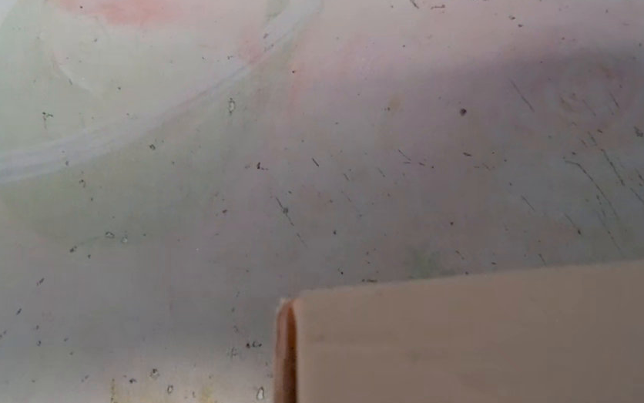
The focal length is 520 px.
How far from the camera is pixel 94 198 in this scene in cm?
27.5

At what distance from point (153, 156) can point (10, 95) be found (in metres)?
0.107

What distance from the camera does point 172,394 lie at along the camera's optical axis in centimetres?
24.1

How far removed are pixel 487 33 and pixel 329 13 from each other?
0.272ft

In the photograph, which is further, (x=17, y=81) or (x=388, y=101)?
(x=17, y=81)

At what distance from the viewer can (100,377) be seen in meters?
0.249

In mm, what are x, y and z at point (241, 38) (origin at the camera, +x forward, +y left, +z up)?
(285, 46, 85)

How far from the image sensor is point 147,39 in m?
0.296

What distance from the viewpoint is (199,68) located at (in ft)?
0.933

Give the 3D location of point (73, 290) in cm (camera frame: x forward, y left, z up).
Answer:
(26.4, 12.8, -4.2)

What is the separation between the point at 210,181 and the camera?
0.265 metres

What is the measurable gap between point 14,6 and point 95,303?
0.636 feet

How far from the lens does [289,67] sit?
0.900 feet

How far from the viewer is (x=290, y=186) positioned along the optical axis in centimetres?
25.7

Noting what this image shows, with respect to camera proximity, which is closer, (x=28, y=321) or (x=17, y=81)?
(x=28, y=321)

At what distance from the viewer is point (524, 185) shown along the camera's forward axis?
237 millimetres

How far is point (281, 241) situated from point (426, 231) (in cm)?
6.8

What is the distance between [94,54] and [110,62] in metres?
0.013

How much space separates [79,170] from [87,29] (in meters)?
0.085

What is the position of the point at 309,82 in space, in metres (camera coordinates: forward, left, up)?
(0.270, 0.008, 0.058)
